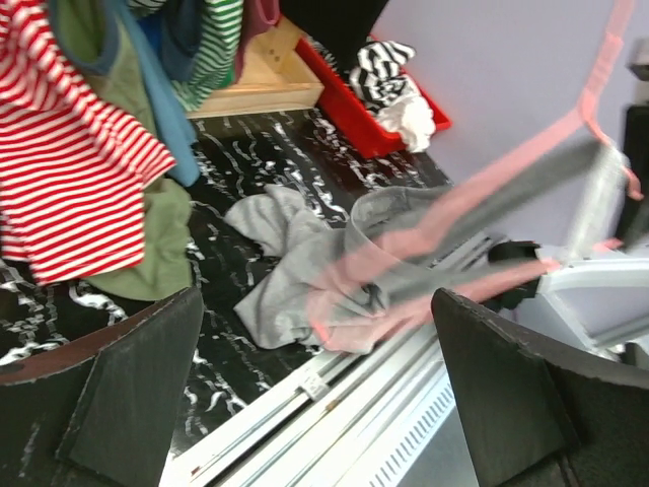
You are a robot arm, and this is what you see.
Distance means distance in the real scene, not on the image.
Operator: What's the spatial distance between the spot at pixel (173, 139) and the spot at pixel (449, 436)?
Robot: Roughly 52.4 cm
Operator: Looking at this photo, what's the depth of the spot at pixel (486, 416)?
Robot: Roughly 10.3 cm
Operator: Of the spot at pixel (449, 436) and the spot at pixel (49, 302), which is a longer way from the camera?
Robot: The spot at pixel (449, 436)
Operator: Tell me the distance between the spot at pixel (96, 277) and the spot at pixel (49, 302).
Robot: Roughly 4.6 cm
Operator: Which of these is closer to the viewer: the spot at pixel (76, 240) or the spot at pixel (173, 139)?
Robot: The spot at pixel (76, 240)
